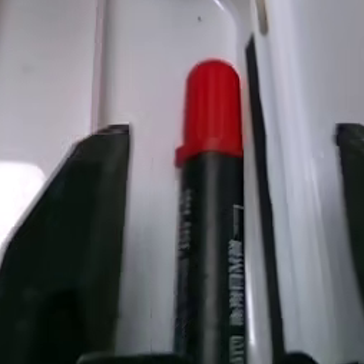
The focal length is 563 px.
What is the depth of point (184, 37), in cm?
17.4
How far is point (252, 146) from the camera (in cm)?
15.8
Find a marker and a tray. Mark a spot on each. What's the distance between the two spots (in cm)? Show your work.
Marker: at (210, 199), depth ≈ 13.7 cm
Tray: at (33, 70), depth ≈ 15.8 cm
Offset across the image ≈ 5.9 cm
Depth offset = 15.8 − 13.7 = 2.1 cm
Straight-line distance = √(offset across the image² + depth offset²) = √(5.9² + 2.1²) = 6.3 cm
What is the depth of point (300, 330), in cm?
13.0
